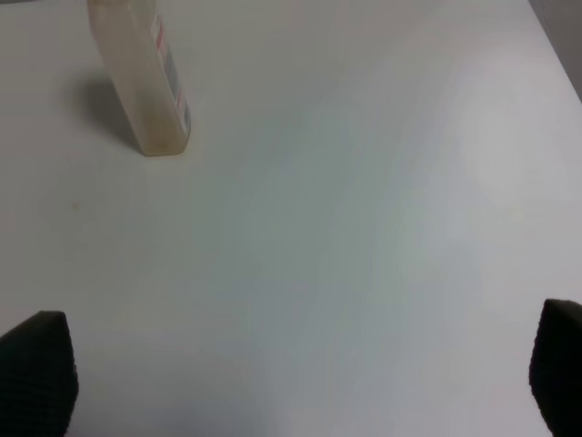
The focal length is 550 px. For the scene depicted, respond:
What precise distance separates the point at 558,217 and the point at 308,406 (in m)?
0.259

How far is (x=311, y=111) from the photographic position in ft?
1.799

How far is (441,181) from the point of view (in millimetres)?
484

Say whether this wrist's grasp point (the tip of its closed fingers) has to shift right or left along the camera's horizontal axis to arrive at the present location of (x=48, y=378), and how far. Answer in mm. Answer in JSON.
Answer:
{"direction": "left", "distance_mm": 51}

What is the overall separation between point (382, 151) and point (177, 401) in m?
0.283

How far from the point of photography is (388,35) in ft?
2.031

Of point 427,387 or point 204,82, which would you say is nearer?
point 427,387

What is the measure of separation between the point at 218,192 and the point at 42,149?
18.5 centimetres

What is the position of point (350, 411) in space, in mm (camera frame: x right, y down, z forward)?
(41, 125, 366)

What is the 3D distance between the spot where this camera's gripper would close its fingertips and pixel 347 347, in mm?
283

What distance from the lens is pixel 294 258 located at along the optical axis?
443 millimetres

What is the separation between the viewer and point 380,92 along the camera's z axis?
1.840 ft

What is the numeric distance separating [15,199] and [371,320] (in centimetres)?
33.2

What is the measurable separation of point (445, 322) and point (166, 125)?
0.929 feet

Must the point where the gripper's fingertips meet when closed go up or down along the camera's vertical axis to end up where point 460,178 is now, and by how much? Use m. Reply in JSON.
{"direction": "up", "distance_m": 0.069}

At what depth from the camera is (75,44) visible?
0.637 m

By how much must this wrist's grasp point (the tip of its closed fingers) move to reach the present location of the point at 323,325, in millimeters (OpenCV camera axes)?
(21, 46, 286)

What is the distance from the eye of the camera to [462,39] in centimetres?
60.8

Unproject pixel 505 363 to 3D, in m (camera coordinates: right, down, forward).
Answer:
(0.149, 0.098, 0.382)

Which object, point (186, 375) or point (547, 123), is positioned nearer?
point (186, 375)

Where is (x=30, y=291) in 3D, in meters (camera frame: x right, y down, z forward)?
(-0.203, 0.055, 0.435)

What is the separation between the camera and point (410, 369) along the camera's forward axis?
1.253 ft

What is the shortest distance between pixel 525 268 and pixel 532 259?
1.1cm

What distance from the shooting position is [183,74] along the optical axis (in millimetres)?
594
